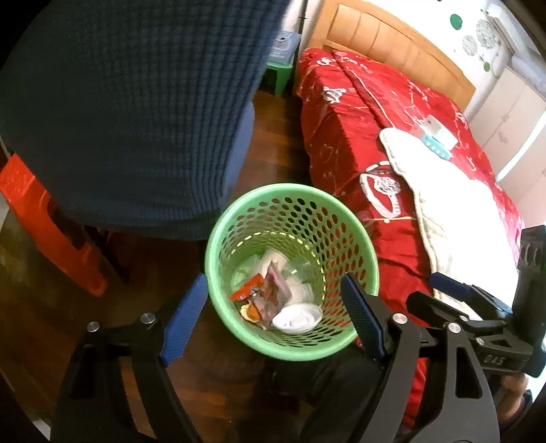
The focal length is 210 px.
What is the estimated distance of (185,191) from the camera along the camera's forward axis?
0.787ft

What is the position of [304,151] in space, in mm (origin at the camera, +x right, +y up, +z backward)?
(171, 398, -1162)

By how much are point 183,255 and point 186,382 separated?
46.4 cm

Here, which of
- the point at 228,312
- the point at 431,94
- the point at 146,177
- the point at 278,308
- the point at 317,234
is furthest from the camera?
the point at 431,94

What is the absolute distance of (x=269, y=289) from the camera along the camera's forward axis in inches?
15.13

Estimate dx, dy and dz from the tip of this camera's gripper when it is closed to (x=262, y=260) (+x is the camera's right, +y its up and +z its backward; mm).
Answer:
(-27, -58, -352)

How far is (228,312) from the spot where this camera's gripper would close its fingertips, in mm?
139

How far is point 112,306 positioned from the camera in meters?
0.535

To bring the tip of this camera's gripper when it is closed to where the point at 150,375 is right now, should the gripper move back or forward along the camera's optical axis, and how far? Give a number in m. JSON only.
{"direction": "back", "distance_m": 0.088}

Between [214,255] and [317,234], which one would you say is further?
[317,234]

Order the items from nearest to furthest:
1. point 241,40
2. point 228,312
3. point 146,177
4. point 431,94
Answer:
1. point 241,40
2. point 146,177
3. point 228,312
4. point 431,94

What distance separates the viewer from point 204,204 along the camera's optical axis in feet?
0.905

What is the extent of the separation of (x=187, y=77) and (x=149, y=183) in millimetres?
147

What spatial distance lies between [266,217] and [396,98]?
970 millimetres

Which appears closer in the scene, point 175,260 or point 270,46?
point 270,46

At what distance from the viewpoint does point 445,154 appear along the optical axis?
0.527m

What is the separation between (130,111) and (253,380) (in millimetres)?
731

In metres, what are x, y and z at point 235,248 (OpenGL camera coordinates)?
(-0.086, -0.064, -0.463)

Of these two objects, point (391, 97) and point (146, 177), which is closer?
point (146, 177)

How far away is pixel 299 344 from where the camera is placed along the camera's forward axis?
265 mm

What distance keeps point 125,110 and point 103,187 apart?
5.70 inches

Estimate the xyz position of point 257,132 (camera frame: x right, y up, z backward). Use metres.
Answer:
(-0.100, 0.518, -1.166)

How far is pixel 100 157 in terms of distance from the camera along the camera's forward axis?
0.163m

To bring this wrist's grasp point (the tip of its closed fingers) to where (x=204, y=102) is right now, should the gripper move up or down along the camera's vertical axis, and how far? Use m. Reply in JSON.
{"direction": "up", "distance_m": 0.124}

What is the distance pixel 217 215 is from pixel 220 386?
0.576m

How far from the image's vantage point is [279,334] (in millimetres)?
342

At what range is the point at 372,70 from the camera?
1.010 metres
